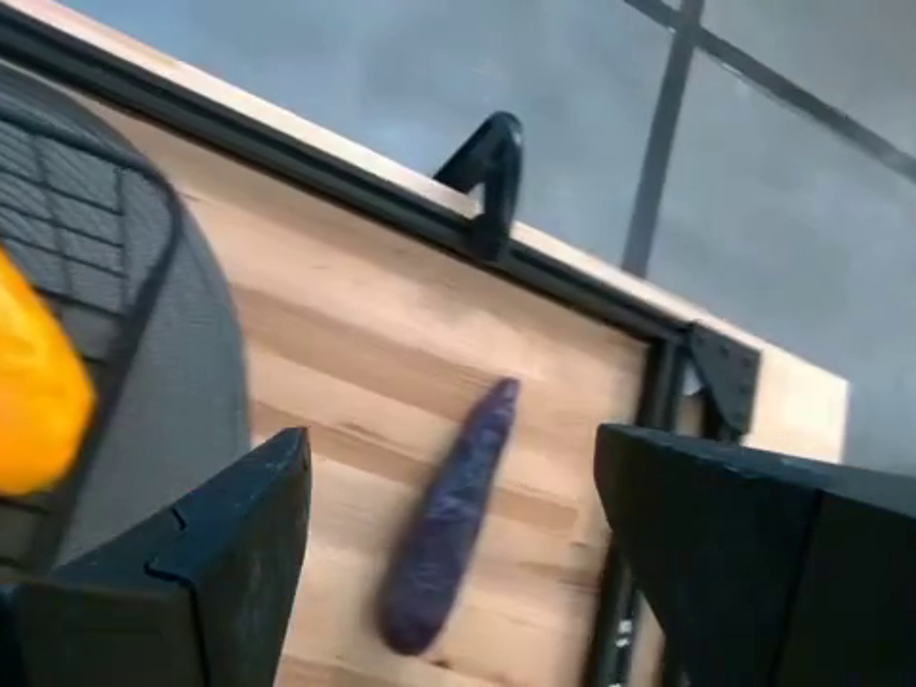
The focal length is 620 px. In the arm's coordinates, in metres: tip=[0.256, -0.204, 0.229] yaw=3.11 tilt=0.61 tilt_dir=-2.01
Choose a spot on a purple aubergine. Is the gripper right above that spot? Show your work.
Purple aubergine: pixel (447, 514)
Spot straight below the gripper: (295, 460)
Offset right in the image ≈ 0.078 m
Offset up in the image ≈ -0.028 m
Image right, in the arm's axes = (cos(yaw), sin(yaw)) = (cos(3.11), sin(3.11)) = (-1.000, 0.032)
Image up, in the arm's axes = (-sin(yaw), cos(yaw)) = (-0.032, -1.000)
Move = offset right · image right + offset up · image up = 0.078 · (-1.000, 0.032) + (-0.028) · (-0.032, -1.000) = (-0.077, 0.030) m
Target = tip + move = (0.256, -0.204) + (-0.077, 0.030) = (0.179, -0.174) m
Distance to move = √((-0.077)² + 0.030²) = 0.083 m
Lined up (within 0.02 m)? 0.083 ≥ 0.02, so no
